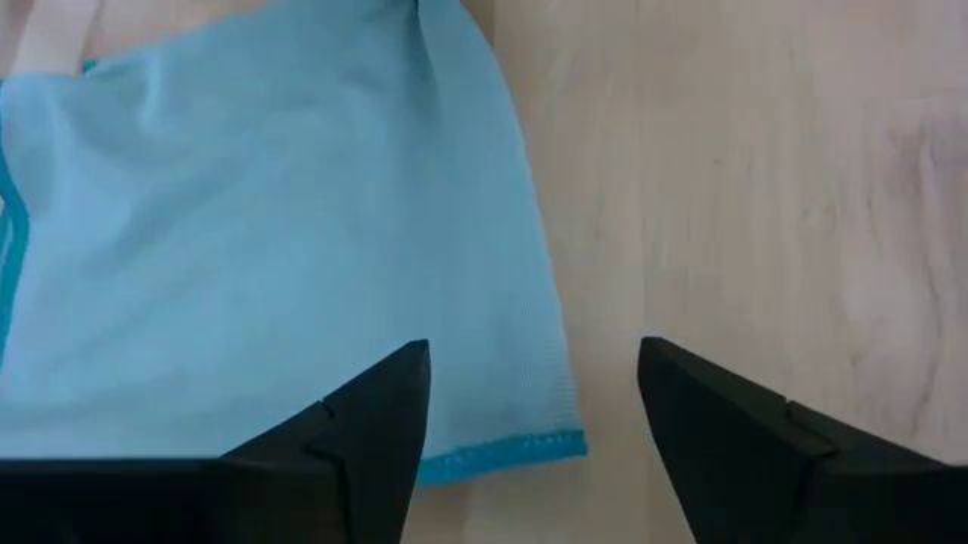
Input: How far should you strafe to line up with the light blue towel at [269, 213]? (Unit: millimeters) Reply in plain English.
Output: Compared with the fingertips, the light blue towel sits off to the side by 89mm to the left.
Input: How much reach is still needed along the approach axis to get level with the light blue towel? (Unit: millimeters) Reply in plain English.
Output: The forward offset of the light blue towel from the gripper's fingertips along the gripper's axis is 77mm.
